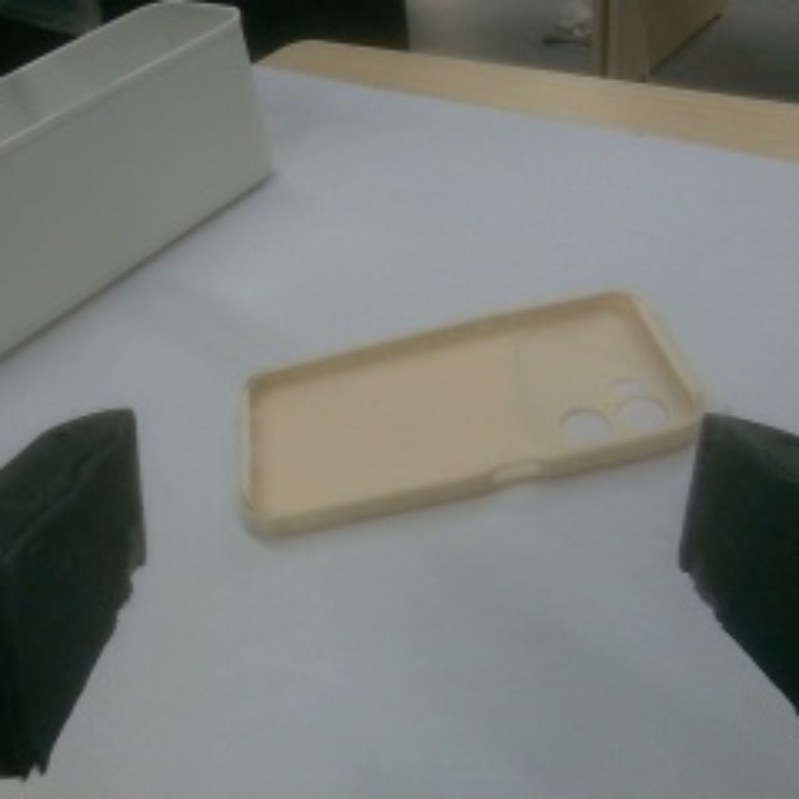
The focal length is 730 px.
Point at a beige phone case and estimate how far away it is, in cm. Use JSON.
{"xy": [540, 391], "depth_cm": 28.2}
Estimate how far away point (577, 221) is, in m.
0.355
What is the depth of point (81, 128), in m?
0.352
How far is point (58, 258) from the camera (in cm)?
37.0
